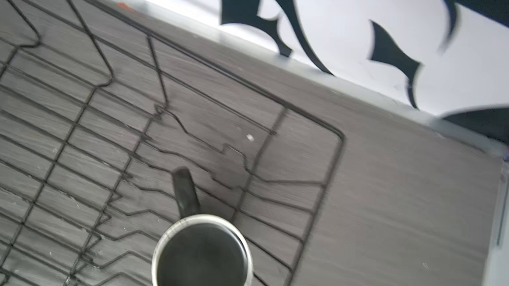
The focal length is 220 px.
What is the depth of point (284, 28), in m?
0.302
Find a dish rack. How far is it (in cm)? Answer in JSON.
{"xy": [75, 104], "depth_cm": 29.8}
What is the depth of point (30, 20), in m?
0.308
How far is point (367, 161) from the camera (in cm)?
34.0
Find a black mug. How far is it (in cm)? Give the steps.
Pixel: (202, 259)
Endpoints: (159, 240), (252, 262)
Apparent size = sqrt((252 - 159)**2 + (262 - 240)**2) = 96 px
Real size ~ 7.6 cm
Depth = focal length * real size / apparent size = 220 * 7.6 / 96 = 17.4 cm
